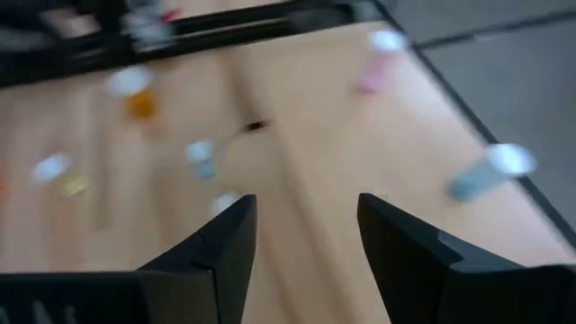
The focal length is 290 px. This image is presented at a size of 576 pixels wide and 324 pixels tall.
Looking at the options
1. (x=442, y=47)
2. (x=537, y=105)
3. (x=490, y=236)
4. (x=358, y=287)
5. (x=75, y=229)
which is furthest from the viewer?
(x=442, y=47)

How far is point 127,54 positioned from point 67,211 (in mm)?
273

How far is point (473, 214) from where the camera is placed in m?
0.255

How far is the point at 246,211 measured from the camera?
0.089 metres

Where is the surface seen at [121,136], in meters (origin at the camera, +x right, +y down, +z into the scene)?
(-0.246, -0.036, 0.434)

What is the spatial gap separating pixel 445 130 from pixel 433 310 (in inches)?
10.98

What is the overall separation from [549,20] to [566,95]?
81.0 cm

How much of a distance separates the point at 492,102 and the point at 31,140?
2.084m

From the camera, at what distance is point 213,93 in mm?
487

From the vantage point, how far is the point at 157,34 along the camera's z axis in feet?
1.664

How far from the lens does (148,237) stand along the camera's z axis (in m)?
0.366

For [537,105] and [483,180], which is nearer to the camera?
[483,180]

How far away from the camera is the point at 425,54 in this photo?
74.53 inches

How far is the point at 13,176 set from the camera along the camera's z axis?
1.280 feet

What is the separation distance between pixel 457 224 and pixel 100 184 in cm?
42.6

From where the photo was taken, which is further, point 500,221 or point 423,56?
point 423,56

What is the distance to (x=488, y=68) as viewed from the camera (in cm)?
187.0

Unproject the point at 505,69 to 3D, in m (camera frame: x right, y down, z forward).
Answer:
(1.424, -0.590, 1.877)

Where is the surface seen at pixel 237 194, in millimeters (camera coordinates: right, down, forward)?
(-67, 47, 403)

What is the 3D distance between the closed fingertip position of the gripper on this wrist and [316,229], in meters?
0.137

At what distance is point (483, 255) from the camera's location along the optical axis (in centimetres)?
6.3

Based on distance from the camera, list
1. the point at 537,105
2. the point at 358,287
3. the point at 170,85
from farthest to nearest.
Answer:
the point at 537,105
the point at 170,85
the point at 358,287

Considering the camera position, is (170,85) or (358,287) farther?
(170,85)

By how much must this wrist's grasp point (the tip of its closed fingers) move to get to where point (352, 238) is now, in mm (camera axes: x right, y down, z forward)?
(43, 44, 128)

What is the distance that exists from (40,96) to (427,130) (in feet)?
1.842

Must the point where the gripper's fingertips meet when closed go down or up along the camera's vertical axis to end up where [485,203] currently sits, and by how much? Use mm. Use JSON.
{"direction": "down", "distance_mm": 20}

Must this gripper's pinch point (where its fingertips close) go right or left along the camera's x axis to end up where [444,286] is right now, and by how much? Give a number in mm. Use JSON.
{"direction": "right", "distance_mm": 22}
